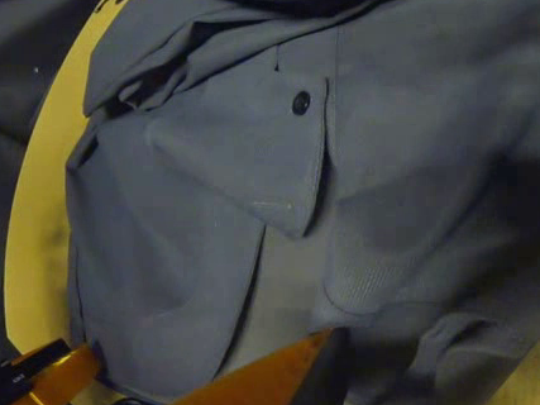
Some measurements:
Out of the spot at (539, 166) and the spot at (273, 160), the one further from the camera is the spot at (273, 160).
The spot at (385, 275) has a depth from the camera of 0.153 m.
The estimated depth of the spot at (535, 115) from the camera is 0.134 m.
